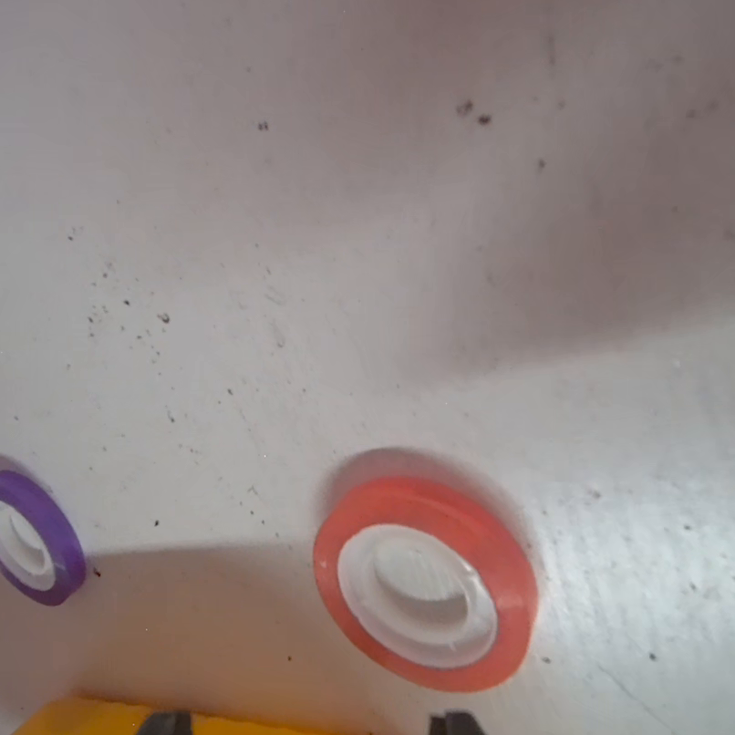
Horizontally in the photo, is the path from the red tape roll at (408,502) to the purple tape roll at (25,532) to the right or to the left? left
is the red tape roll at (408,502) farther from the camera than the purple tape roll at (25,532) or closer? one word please closer
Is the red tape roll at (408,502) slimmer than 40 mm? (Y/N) N
